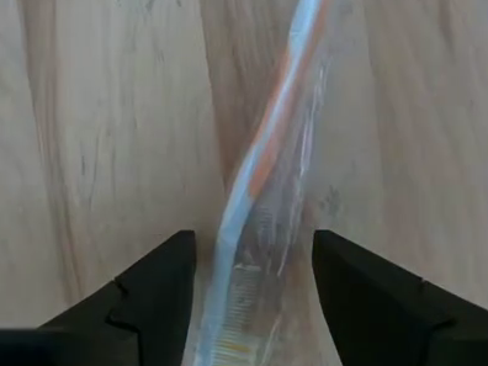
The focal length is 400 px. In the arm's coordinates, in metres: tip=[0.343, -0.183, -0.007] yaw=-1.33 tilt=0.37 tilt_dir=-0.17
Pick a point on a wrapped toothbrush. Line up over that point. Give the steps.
Wrapped toothbrush: pixel (266, 183)
Where the gripper would land: (250, 243)
Offset right in the picture ≈ 0.003 m
Offset up in the picture ≈ 0.017 m
Picture right, in the arm's axes = (cos(yaw), sin(yaw)) = (cos(-1.33), sin(-1.33)) = (0.238, -0.971)
Picture up, in the arm's axes = (-sin(yaw), cos(yaw)) = (0.971, 0.238)
Move = offset right × picture right + offset up × picture up = 0.003 × (0.238, -0.971) + 0.017 × (0.971, 0.238) = (0.017, 0.001) m
Goal = tip + move = (0.343, -0.183) + (0.017, 0.001) = (0.360, -0.182) m
Distance to move = √(0.017² + 0.001²) = 0.017 m
Lined up before moving (within 0.02 m)? 0.017 < 0.02, so yes
